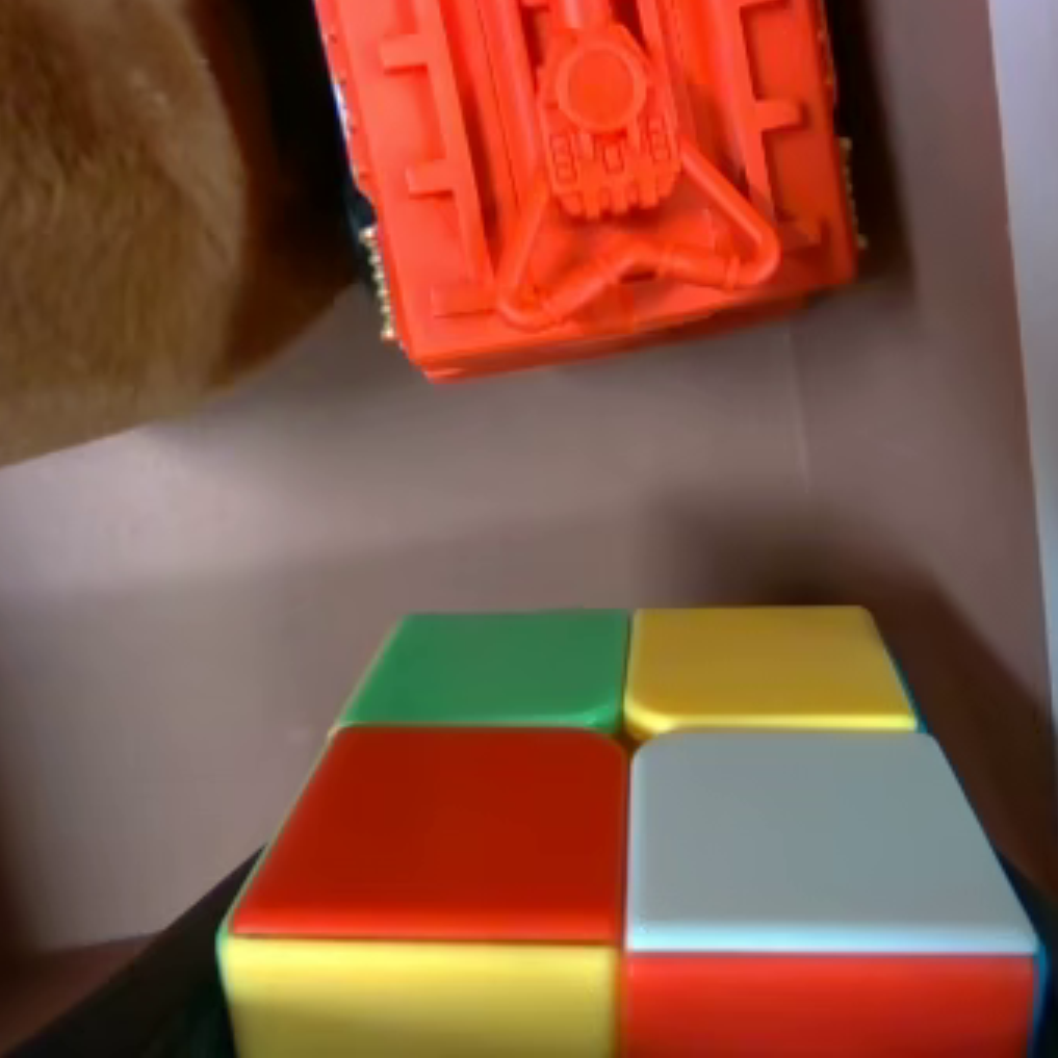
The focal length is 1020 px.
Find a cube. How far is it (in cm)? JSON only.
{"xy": [734, 669], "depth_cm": 8.7}
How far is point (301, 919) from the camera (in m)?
0.062
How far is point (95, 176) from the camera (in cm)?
9.3
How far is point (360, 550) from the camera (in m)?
0.165
